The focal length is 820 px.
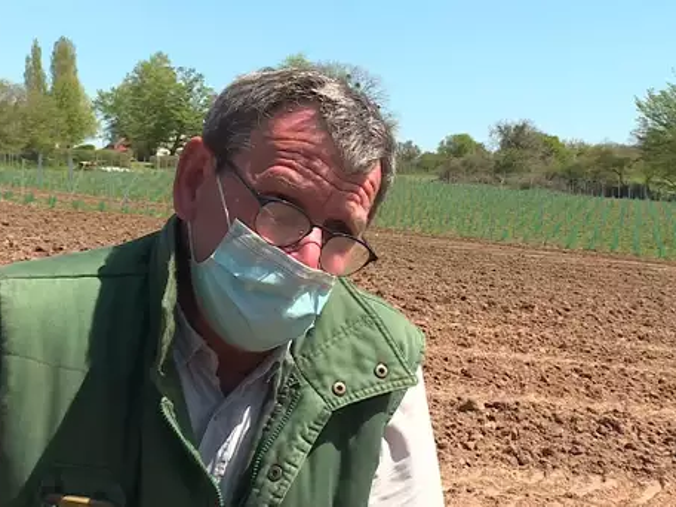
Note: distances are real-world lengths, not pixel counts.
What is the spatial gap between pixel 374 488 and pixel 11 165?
31.3 meters

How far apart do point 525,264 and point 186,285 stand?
14.3 m

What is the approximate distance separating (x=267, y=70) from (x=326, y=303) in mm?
465

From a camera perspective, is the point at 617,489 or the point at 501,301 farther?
the point at 501,301

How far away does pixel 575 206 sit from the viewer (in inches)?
1044

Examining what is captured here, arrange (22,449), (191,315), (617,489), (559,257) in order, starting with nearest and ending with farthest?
1. (22,449)
2. (191,315)
3. (617,489)
4. (559,257)

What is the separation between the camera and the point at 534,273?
545 inches

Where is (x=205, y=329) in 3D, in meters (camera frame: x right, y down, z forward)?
(-0.25, 0.15, 1.57)

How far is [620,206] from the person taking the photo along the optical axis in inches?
1055

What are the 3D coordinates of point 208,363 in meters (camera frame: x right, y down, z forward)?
(-0.24, 0.20, 1.52)

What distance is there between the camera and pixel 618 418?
595 cm

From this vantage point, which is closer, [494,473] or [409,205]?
[494,473]

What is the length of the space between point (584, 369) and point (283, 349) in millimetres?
6060

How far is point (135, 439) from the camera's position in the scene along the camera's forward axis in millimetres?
1336

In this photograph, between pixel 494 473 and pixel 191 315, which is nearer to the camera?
pixel 191 315

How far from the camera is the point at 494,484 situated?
4983 mm

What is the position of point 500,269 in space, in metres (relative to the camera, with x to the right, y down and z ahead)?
(2.81, 0.27, 14.16)

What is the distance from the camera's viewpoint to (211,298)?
1.54 metres

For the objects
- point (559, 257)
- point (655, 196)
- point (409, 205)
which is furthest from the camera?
point (655, 196)

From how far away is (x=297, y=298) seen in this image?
1565 millimetres

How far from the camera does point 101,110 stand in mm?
59543

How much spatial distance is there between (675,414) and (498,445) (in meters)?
1.74

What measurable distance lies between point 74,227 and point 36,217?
1.32m
